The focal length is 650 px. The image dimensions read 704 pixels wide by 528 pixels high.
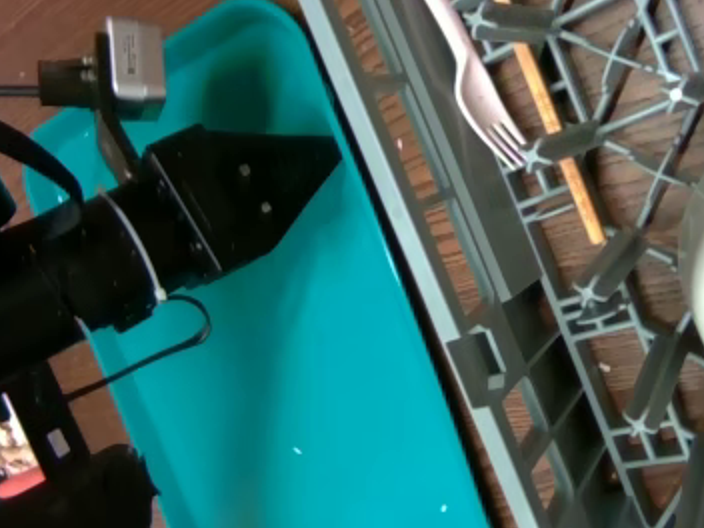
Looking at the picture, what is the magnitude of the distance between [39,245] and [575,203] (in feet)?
0.759

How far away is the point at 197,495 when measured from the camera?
551 millimetres

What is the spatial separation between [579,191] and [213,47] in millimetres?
252

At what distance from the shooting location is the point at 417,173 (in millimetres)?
281

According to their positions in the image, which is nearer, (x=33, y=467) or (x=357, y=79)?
(x=357, y=79)

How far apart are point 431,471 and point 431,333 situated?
0.092 meters

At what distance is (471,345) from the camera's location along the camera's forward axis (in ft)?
0.842

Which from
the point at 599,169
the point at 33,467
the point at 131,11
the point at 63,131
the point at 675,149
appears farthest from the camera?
the point at 33,467

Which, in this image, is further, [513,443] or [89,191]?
[89,191]

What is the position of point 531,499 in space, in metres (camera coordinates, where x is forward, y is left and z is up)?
(0.254, -0.072, -0.094)

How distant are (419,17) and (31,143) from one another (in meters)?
0.174

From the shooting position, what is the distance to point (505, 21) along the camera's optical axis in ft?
0.796

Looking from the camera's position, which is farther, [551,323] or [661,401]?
[551,323]

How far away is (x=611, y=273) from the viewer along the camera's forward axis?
24.8 centimetres

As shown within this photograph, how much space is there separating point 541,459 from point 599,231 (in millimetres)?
108

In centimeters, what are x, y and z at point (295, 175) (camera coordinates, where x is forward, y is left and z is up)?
(35.1, 2.9, 4.7)

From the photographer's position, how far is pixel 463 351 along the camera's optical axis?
25.4cm

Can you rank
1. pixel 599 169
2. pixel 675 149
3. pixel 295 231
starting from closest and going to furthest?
pixel 675 149 → pixel 599 169 → pixel 295 231

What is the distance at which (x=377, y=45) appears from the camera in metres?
0.277

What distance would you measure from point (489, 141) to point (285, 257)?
0.178 m

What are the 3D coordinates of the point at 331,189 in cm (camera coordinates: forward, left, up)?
(39.3, 1.1, 4.5)

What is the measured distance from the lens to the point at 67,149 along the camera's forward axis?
0.518m

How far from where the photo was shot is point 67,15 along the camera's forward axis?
489mm
